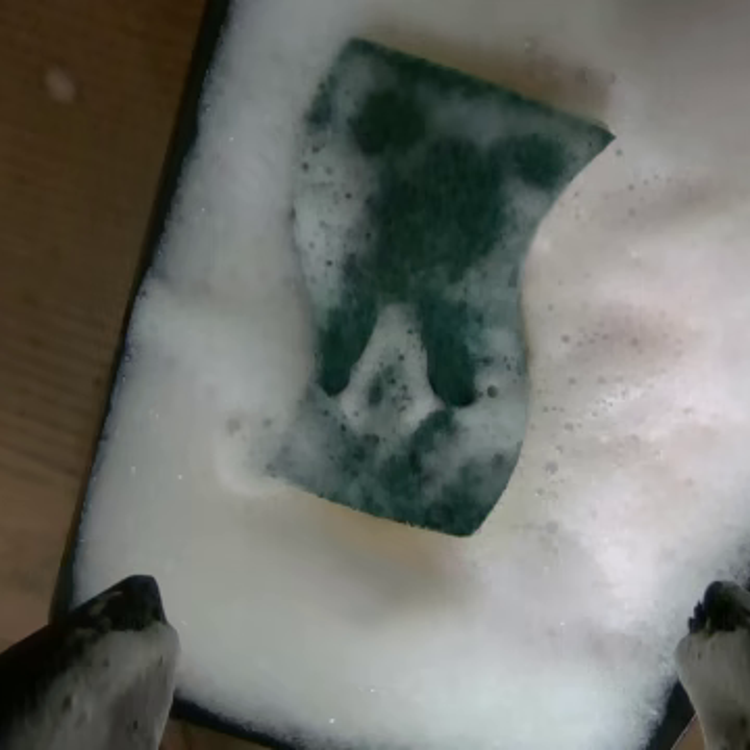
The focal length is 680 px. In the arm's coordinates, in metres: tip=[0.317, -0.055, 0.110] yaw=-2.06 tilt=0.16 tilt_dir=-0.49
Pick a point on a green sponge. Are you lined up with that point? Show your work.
Green sponge: at (426, 292)
Going straight down, the gripper lands at: (427, 387)
Gap right in the image: about -0.001 m
Gap up in the image: about 0.027 m
Image right, in the arm's axes = (cos(yaw), sin(yaw)) = (cos(-2.06), sin(-2.06)) = (-0.470, -0.883)
Image up, in the arm's axes = (-sin(yaw), cos(yaw)) = (0.883, -0.470)
Move = gap right * image right + gap up * image up = -0.001 * (-0.470, -0.883) + 0.027 * (0.883, -0.470) = (0.024, -0.012) m
New position = tip + move = (0.317, -0.055) + (0.024, -0.012) = (0.341, -0.067) m
Distance to move = sqrt(0.024^2 + (-0.012)^2) = 0.027 m
Lined up (within 0.02 m)? 0.027 >= 0.02, so no
